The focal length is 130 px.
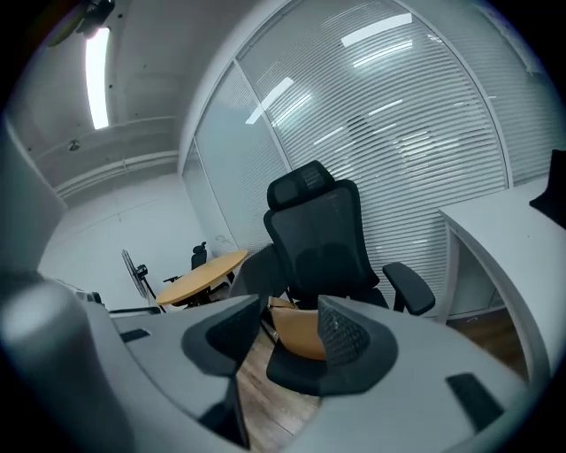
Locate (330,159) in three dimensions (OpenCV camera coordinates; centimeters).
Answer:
(22.5, -33.5, 60.8)

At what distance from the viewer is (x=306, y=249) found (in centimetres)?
67.9

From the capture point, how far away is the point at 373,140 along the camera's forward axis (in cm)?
45.8

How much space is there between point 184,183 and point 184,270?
153.1 centimetres

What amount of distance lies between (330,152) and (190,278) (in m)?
1.485

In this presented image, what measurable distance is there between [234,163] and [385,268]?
4.051ft

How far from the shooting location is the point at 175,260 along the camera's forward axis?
181.4 centimetres

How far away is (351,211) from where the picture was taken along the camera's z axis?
0.567 metres

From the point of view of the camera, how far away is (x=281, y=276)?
904 mm

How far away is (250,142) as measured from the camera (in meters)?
0.871

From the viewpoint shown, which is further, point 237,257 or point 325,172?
point 237,257

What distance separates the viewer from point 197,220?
7.035 ft

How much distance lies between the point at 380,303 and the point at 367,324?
2.059 ft

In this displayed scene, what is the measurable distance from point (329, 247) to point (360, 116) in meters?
0.627

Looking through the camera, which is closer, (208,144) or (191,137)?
(208,144)

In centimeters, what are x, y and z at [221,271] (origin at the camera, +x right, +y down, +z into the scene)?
(-48.0, 33.5, 92.8)

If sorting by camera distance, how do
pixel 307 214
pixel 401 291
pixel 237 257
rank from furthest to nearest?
1. pixel 237 257
2. pixel 307 214
3. pixel 401 291

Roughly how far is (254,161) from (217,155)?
56.1 cm

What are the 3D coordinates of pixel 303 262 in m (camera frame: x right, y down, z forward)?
(0.098, 0.187, 0.689)

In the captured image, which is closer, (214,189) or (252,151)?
(252,151)

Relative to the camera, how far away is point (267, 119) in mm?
720

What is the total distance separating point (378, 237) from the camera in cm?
58.9

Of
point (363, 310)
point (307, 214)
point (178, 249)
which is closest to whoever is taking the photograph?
point (363, 310)
